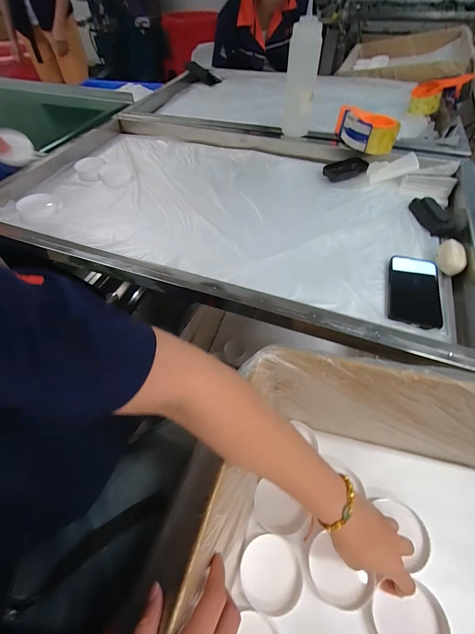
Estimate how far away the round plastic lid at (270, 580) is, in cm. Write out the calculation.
Edge pixels: (270, 534), (270, 616)
Real size ≈ 10.5 cm
Size in pixels = 616 - 534 = 82 px
Focal length ≈ 290 px
Depth = focal length · real size / size in pixels = 290 · 10.5 / 82 = 37.1 cm
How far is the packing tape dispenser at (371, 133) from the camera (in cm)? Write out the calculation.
Edge pixels: (336, 123), (396, 140)
Real size ≈ 15.9 cm
Size in pixels = √((396 - 336)² + (140 - 123)²) = 62 px
Depth = focal length · real size / size in pixels = 290 · 15.9 / 62 = 74.4 cm
